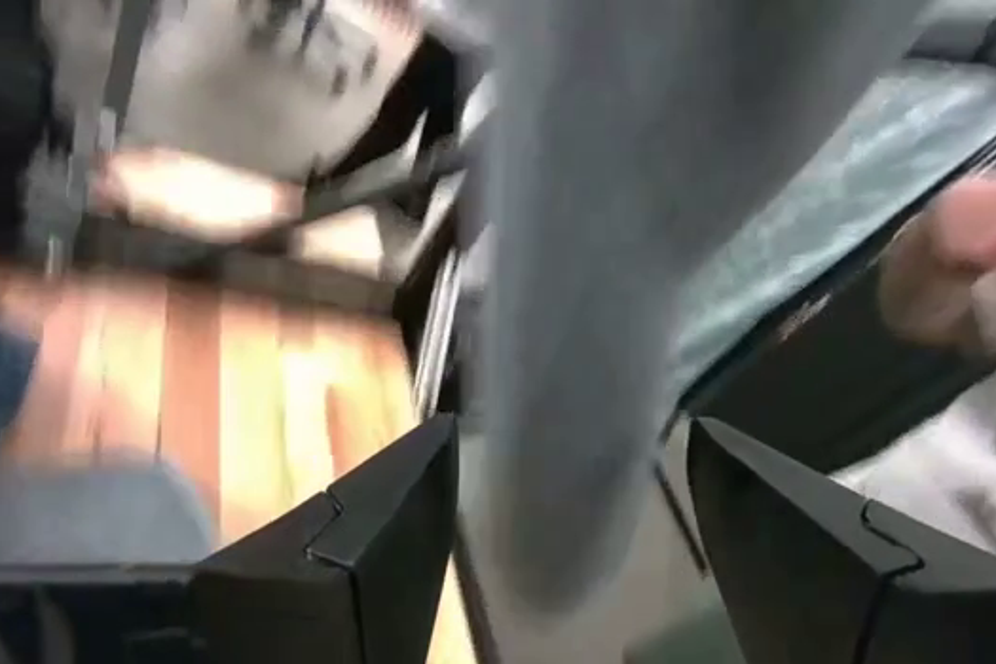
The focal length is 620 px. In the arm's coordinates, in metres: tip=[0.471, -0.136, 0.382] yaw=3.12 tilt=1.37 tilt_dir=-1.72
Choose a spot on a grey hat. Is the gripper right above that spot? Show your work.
Grey hat: at (590, 285)
Going straight down, the gripper lands at: (574, 454)
Offset right in the image: about -0.015 m (measured in the arm's xy plane; from this camera angle, the point appears right of the landing spot)
Offset up in the image: about 0.005 m
Image right, in the arm's axes = (cos(yaw), sin(yaw)) = (cos(3.12), sin(3.12)) = (-1.000, 0.022)
Image up, in the arm's axes = (-sin(yaw), cos(yaw)) = (-0.022, -1.000)
Move = offset right * image right + offset up * image up = -0.015 * (-1.000, 0.022) + 0.005 * (-0.022, -1.000) = (0.015, -0.005) m
Target = tip + move = (0.471, -0.136) + (0.015, -0.005) = (0.486, -0.141) m
Distance to move = sqrt(0.015^2 + (-0.005)^2) = 0.016 m
Lined up (within 0.02 m)? 0.016 < 0.02, so yes
